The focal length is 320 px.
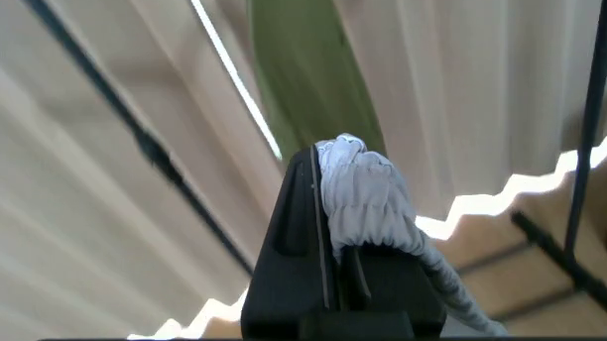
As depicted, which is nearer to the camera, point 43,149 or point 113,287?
point 43,149

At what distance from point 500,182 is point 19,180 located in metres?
1.197

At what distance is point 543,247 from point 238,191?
0.852 metres

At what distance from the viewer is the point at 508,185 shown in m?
0.965

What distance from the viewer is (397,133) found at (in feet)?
2.523

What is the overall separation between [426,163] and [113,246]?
827mm

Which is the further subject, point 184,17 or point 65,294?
point 65,294

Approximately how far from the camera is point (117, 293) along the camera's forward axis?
2.942ft

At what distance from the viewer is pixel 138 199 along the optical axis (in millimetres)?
738

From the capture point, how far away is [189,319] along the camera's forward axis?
1.074 meters

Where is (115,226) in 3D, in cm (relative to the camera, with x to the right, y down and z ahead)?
(-45.2, 13.5, 76.5)

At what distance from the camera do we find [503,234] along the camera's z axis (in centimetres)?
95.3

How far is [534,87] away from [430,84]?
0.926 feet

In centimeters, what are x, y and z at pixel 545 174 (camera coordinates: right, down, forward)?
(72.4, 1.4, 96.6)

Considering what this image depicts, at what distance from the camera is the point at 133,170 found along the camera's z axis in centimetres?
69.6

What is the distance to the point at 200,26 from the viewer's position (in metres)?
0.570

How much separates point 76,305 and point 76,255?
21.2 centimetres

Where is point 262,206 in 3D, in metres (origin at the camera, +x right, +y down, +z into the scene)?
(-0.107, 0.094, 0.845)

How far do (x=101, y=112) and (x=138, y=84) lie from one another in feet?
0.318

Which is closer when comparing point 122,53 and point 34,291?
point 122,53

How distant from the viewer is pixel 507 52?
708 mm
